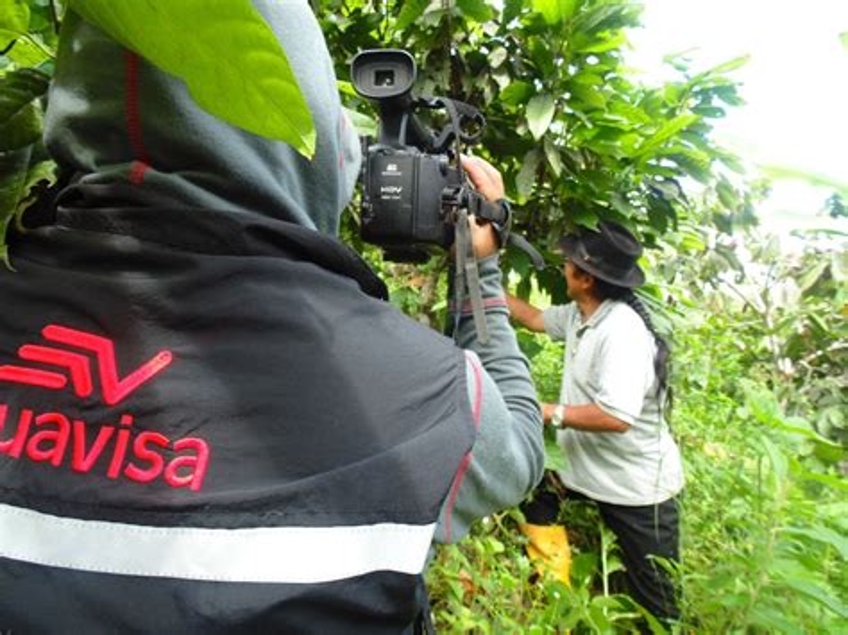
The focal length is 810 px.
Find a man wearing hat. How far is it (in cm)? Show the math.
Location: (609, 415)
Edge pixels: (587, 229), (652, 612)
Size in the image = √((652 − 587)² + (612 − 229)²) = 388 px
Real size ≈ 138.6 cm
Depth = focal length × real size ÷ size in the image = 810 × 138.6 ÷ 388 = 289.3 cm
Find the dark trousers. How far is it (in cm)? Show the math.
Location: (632, 542)
Edge pixels: (542, 483), (678, 609)
Size in the image = √((678 − 542)² + (609 − 483)²) = 185 px
Real size ≈ 65.7 cm
Depth = focal length × real size ÷ size in the image = 810 × 65.7 ÷ 185 = 287.7 cm
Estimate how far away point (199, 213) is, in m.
1.164
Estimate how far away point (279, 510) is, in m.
1.112
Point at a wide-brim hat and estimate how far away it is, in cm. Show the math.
Location: (607, 254)
Edge pixels: (564, 237), (643, 272)
Size in the image = √((643 − 564)² + (272 − 237)²) = 86 px
Real size ≈ 29.6 cm
Depth = focal length × real size ÷ size in the image = 810 × 29.6 ÷ 86 = 278.8 cm
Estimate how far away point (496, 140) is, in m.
2.366
